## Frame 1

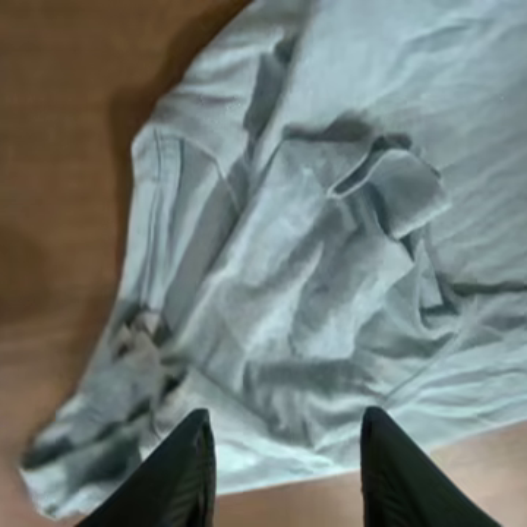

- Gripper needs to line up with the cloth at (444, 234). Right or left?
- right
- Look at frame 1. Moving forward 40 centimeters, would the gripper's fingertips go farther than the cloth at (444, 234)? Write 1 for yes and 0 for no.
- 1
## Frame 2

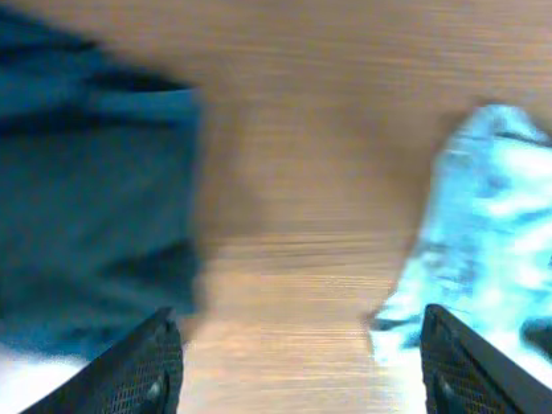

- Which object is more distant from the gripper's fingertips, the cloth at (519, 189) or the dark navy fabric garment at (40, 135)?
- the cloth
